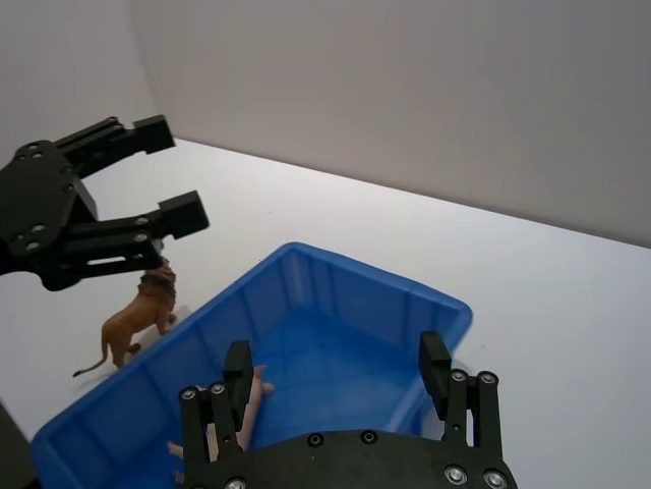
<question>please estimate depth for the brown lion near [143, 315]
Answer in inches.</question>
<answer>about 13.9 inches</answer>
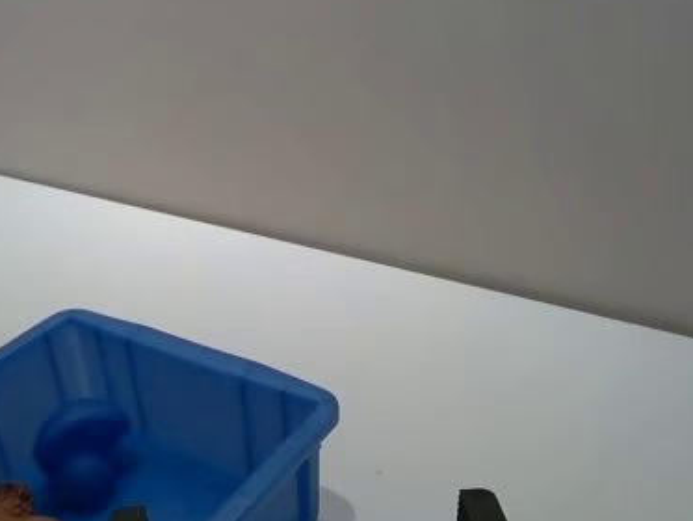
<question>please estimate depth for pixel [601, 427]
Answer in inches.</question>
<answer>about 16.6 inches</answer>
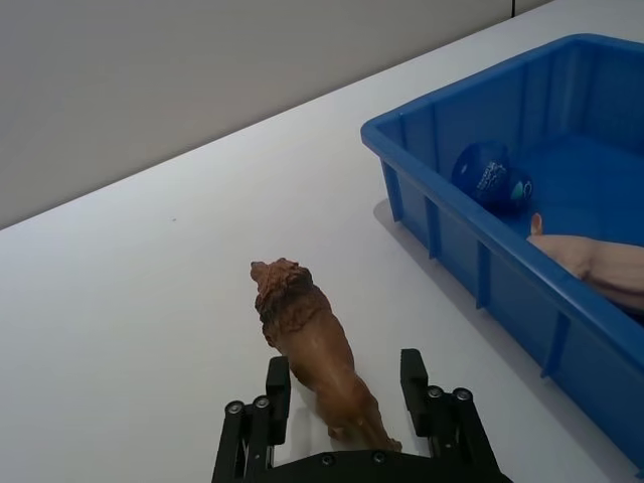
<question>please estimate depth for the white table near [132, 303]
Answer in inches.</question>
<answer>about 11.1 inches</answer>
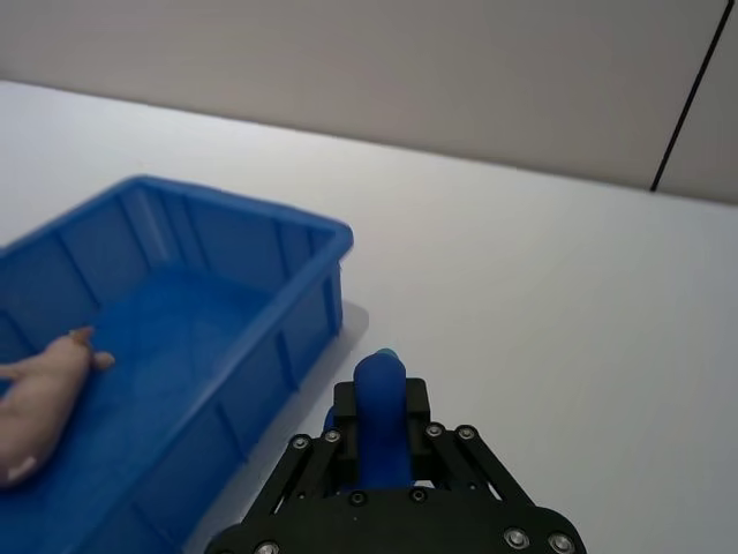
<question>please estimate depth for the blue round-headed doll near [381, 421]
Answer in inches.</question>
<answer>about 6.2 inches</answer>
